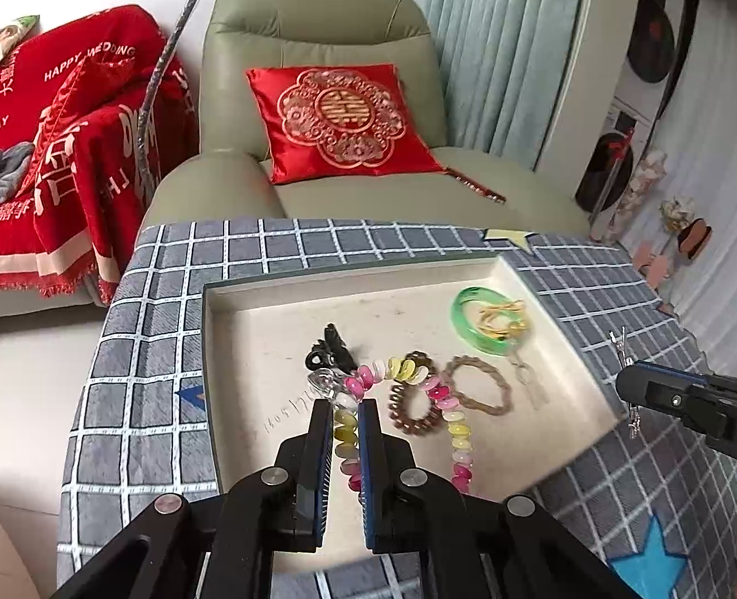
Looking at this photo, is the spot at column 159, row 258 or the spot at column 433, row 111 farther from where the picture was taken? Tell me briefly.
The more distant is the spot at column 433, row 111.
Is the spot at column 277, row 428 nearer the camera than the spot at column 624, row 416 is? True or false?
True
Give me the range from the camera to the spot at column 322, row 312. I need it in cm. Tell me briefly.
28.6 cm from the camera.
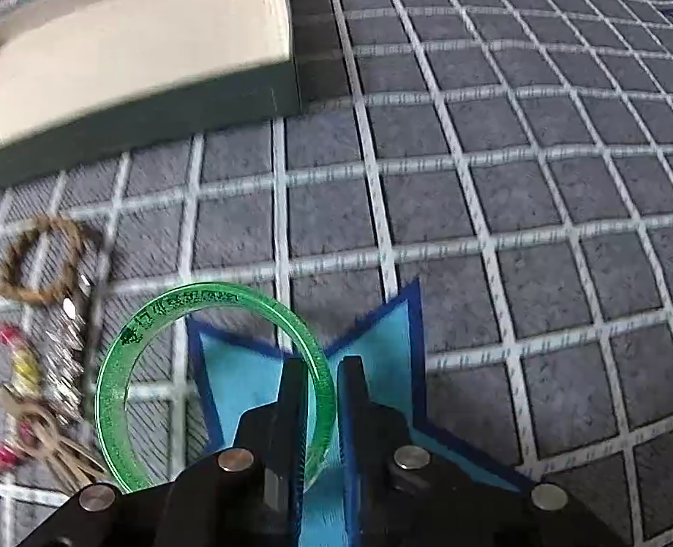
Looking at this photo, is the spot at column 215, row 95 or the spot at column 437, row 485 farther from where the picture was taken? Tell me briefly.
The more distant is the spot at column 215, row 95.
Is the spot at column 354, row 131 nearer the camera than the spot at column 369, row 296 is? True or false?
False
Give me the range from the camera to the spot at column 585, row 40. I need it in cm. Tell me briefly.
23.1 cm from the camera.
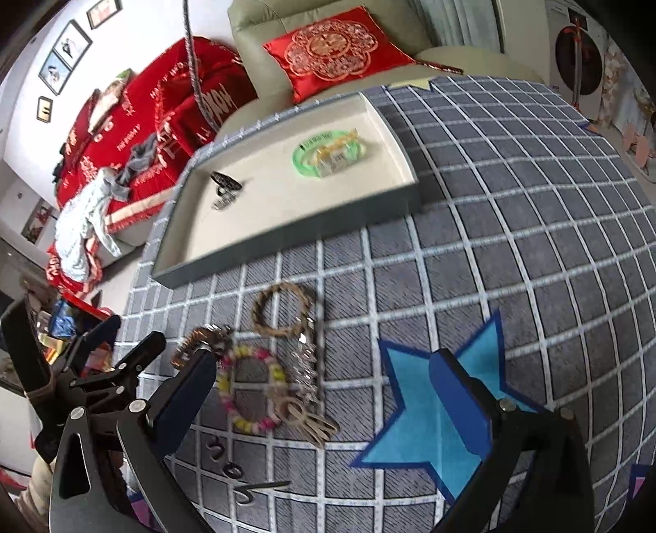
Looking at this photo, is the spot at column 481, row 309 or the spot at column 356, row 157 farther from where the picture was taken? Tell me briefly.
The more distant is the spot at column 356, row 157.
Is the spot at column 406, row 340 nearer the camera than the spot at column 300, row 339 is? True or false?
True
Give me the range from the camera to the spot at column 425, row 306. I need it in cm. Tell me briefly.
15.9 cm from the camera.
